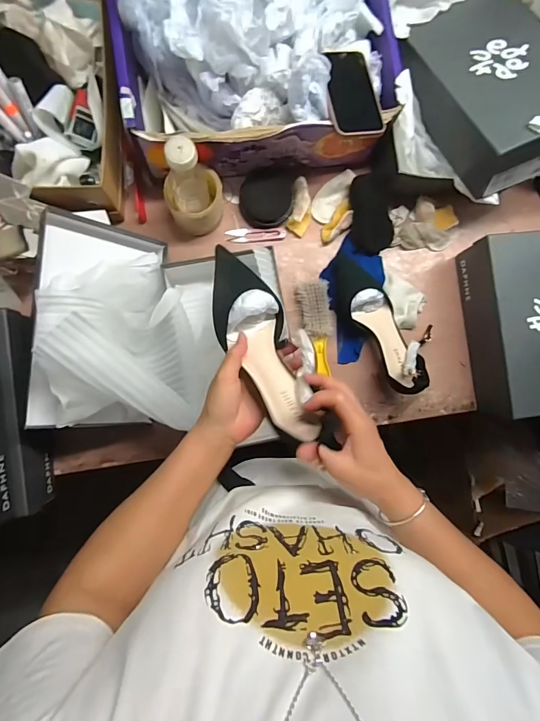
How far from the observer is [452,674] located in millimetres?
211

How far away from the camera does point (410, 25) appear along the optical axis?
59.1 cm

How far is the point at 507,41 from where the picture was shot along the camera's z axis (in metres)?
0.561

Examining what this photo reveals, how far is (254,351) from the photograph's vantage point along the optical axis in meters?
0.447

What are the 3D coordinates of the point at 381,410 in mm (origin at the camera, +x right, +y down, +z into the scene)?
(200, 90, 679)

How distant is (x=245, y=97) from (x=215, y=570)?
0.613m

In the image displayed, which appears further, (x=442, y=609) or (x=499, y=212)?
(x=499, y=212)

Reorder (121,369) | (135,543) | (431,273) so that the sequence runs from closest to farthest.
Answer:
(135,543)
(121,369)
(431,273)

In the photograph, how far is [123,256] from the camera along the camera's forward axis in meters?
0.619

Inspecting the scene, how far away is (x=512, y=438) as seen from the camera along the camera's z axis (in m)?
1.060

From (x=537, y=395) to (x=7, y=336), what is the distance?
0.817 metres

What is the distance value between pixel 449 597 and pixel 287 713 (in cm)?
13.8

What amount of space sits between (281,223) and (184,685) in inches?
24.79

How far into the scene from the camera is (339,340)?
688mm

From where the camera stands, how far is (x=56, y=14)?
545 millimetres

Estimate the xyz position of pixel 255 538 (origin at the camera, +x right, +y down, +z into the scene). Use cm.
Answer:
(-1.2, 14.6, 31.2)

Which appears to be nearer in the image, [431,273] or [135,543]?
[135,543]

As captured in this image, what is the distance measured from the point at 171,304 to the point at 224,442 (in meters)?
0.238

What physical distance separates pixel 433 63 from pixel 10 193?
65.3cm

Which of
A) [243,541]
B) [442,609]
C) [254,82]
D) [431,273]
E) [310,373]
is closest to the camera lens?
[442,609]

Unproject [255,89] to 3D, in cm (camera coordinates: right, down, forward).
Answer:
(-2.2, -40.0, 56.3)

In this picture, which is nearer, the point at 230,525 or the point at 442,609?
the point at 442,609

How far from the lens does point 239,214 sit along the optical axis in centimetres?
67.7
